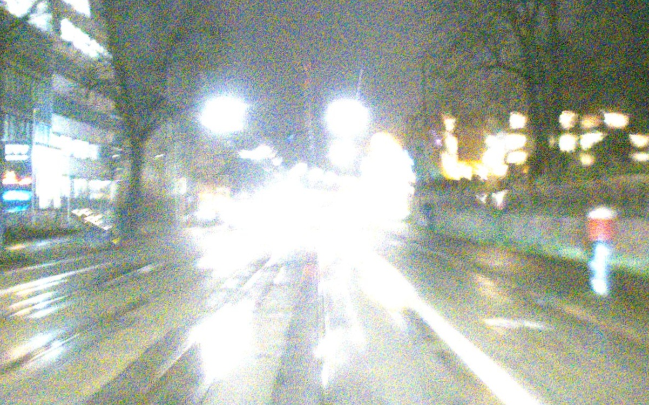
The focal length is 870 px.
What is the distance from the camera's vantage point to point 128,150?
43224 millimetres

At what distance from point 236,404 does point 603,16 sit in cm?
2335

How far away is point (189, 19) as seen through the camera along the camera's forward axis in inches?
1715

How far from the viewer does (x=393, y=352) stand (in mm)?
9144

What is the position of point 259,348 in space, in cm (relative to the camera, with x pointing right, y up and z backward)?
(-69, -149, -937)

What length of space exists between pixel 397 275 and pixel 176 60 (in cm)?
2985

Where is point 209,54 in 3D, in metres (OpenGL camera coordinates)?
(-6.18, 7.60, -47.11)

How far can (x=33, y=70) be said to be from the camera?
24354mm

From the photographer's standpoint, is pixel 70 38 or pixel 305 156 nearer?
pixel 70 38

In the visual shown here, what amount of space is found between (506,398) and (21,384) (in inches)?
164

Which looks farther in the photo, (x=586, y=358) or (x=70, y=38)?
(x=70, y=38)

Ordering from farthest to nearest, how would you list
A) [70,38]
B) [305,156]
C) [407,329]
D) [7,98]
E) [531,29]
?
[305,156] > [70,38] > [531,29] > [7,98] > [407,329]

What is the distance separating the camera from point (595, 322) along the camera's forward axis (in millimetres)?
12219

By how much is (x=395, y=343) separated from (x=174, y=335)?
2721 mm

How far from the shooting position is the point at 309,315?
11.8 m

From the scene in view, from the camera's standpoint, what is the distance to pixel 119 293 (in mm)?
15665

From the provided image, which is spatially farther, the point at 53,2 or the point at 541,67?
the point at 541,67

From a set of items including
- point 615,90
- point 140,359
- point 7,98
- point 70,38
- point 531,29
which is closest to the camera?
point 140,359

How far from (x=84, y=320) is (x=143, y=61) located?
29.9 meters

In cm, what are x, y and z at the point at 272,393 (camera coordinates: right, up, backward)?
(-43, -152, -729)

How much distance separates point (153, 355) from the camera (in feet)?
29.6

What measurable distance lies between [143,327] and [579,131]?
21.8 m

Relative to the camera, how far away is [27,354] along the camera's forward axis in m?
9.21
